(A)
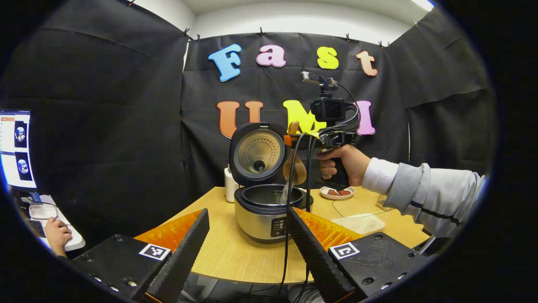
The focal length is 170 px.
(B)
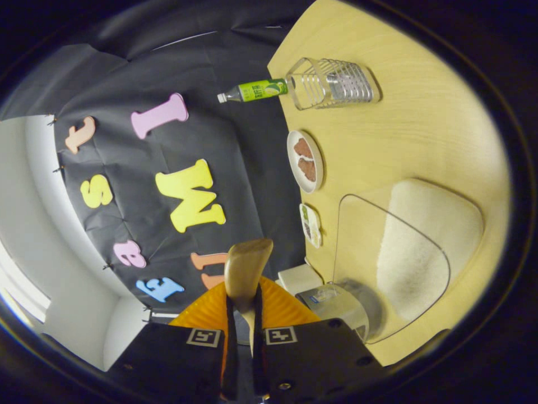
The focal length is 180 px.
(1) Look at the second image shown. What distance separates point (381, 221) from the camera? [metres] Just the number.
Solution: 0.311
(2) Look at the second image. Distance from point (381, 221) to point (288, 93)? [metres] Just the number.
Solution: 0.429
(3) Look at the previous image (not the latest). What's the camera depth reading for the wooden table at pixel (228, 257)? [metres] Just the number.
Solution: 0.352
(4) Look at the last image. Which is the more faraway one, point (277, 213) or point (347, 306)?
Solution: point (277, 213)
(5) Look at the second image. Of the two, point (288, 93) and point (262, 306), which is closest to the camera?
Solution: point (262, 306)
